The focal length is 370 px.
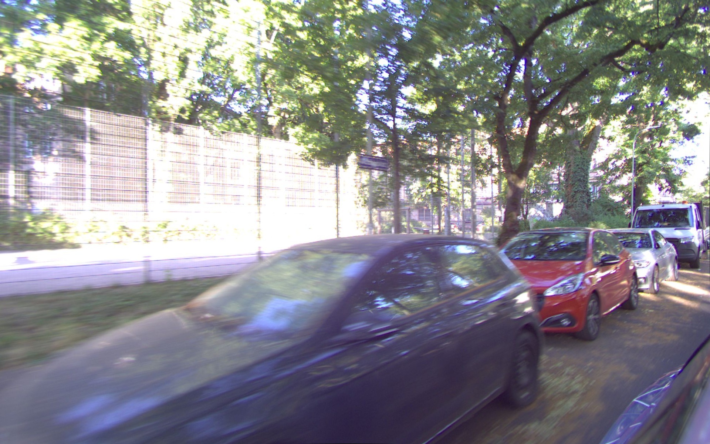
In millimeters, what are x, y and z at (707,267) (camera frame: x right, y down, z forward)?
(11826, 1580, 12132)

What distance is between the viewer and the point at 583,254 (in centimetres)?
526

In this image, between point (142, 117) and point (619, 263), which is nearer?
point (619, 263)

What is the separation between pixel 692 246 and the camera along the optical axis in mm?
12348

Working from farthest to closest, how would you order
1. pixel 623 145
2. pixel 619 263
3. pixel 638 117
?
1. pixel 638 117
2. pixel 623 145
3. pixel 619 263

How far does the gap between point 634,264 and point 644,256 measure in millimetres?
1794

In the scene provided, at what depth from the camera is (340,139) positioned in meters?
9.20

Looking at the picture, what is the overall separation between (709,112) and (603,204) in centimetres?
940

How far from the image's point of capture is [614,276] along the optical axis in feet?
18.0

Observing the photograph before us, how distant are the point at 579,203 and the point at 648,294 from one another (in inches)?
657

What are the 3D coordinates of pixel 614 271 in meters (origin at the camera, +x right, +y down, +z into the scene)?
(4.00, 0.79, 5.56)

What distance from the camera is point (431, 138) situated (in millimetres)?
10043

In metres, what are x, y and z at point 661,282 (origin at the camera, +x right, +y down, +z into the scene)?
(6.84, 1.37, 8.08)

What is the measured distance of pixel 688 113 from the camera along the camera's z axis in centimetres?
2551

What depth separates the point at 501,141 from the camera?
41.7 feet

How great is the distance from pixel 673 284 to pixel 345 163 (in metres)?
8.47

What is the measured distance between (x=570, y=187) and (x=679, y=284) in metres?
15.7

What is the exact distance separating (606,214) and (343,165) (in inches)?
844

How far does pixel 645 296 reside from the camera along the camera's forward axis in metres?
7.49

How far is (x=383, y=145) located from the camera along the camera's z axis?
26.9 ft

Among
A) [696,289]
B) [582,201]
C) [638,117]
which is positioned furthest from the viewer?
[638,117]

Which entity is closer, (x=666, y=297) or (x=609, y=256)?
(x=609, y=256)

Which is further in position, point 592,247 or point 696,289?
point 696,289
